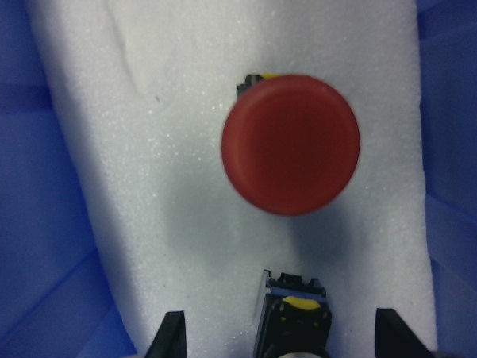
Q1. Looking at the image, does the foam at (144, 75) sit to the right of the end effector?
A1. no

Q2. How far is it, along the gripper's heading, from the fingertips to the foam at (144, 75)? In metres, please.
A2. 0.015

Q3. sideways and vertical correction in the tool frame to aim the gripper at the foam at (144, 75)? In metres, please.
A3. 0.059 to the left, 0.109 up

